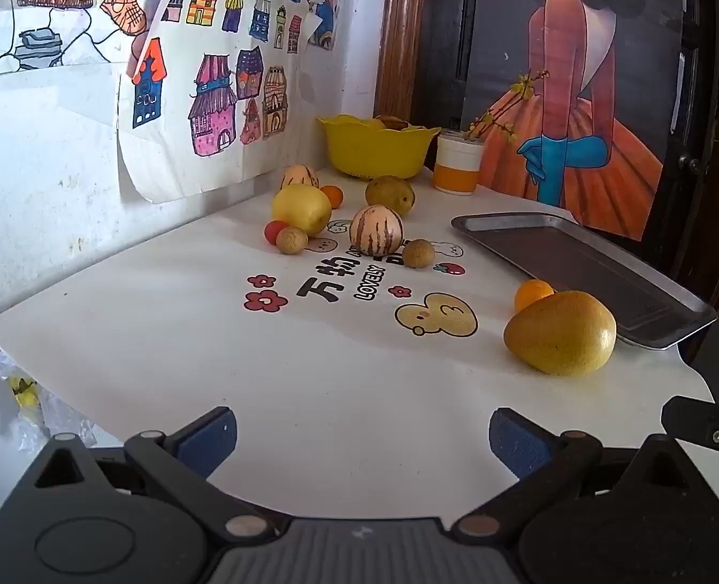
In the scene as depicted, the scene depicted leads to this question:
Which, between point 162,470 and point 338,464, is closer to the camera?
point 162,470

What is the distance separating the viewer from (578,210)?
0.953 metres

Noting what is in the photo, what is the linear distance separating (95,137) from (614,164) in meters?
1.110

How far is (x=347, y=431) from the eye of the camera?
0.587 feet

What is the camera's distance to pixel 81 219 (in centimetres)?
24.9

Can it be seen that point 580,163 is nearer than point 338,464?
No

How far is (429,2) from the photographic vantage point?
76.7cm

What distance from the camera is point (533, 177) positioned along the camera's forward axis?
945 mm

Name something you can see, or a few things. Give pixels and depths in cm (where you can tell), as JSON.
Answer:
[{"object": "striped melon", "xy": [377, 230], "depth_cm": 35.4}, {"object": "empty metal tray", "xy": [584, 270], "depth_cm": 39.4}, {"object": "yellow bowl", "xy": [379, 150], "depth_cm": 60.8}, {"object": "small orange", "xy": [534, 293]}, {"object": "brownish pear", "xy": [390, 194], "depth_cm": 46.6}, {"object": "big yellow-green citrus", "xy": [560, 333], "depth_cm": 21.2}]

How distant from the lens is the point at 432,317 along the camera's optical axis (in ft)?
0.929

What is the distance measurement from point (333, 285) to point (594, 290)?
0.261m

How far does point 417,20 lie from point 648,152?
2.334 ft

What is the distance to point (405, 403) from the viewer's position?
0.657 ft

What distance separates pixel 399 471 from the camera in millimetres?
160

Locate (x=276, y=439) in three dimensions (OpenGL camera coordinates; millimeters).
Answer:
(-38, -67, -169)

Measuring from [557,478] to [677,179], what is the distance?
1.209m

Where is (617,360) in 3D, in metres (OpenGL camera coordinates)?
(0.196, -0.049, -0.253)

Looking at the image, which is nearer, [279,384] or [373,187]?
[279,384]
